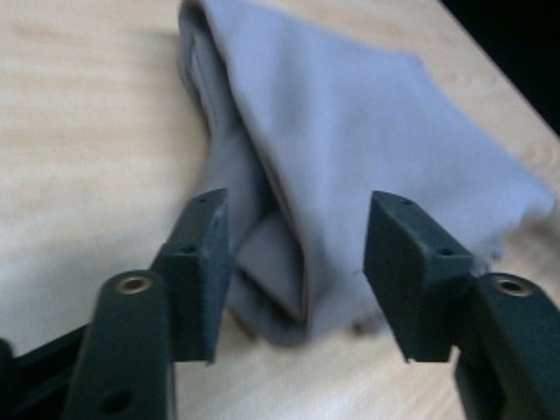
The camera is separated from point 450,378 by 179mm.
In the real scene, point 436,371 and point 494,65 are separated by 454mm, point to point.
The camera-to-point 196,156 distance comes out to 174mm.
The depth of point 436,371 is 177mm.
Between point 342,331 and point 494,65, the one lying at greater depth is point 494,65.
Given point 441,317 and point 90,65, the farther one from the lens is point 90,65.
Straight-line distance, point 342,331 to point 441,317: 91mm.
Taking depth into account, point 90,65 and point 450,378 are 221mm apart.
